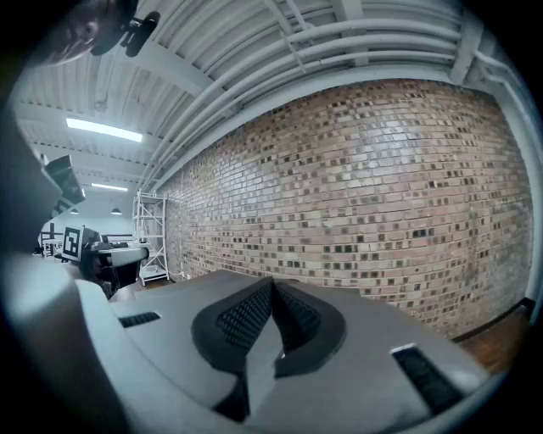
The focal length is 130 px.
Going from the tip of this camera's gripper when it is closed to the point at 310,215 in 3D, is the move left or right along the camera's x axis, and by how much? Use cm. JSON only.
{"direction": "right", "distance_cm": 28.1}

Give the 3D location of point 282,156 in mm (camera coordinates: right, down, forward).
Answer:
(93, -495, 1040)

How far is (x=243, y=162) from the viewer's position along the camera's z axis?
1261 mm

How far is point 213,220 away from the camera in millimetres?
1451

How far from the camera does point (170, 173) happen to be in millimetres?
2423

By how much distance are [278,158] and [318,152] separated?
0.34 m

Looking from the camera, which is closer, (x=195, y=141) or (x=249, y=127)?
(x=249, y=127)

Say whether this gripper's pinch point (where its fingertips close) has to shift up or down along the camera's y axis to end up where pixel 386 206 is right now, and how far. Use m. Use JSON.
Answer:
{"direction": "up", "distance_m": 0.101}

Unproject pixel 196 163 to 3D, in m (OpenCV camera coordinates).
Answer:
(-1.216, -0.818, 1.803)

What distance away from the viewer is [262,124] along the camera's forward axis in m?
1.18

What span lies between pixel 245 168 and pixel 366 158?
105.4 cm

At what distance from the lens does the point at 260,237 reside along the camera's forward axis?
1099mm

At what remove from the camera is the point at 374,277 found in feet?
2.14

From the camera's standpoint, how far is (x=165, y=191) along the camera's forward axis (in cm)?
255.1

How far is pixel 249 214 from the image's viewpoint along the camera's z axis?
1179 mm

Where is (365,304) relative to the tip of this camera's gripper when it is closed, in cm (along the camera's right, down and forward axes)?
(46.3, 39.3, 35.9)

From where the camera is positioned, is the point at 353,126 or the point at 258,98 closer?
the point at 353,126

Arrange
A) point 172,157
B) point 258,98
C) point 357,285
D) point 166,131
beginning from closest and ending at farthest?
point 357,285 < point 258,98 < point 166,131 < point 172,157

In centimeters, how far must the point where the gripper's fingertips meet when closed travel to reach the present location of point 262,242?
100.4

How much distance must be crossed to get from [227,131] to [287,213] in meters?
1.35

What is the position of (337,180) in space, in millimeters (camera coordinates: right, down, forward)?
(452, -230, 818)

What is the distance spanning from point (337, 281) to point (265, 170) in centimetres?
106.5

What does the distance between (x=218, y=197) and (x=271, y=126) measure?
37.80 inches

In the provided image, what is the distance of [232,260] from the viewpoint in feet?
4.15

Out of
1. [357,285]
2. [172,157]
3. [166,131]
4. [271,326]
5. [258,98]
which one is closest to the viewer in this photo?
[271,326]

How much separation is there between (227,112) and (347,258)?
2075mm

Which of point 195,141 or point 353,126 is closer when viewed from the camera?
point 353,126
